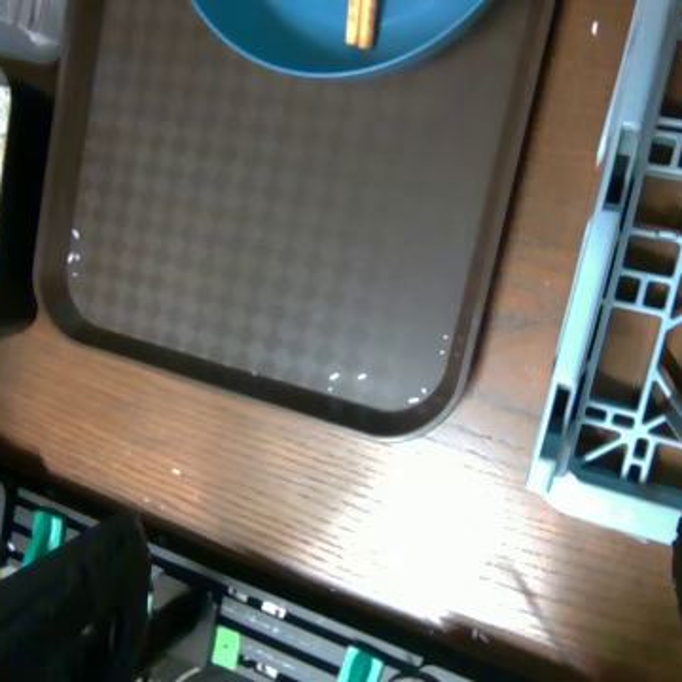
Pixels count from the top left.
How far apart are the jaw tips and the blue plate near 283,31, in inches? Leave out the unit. 13.2
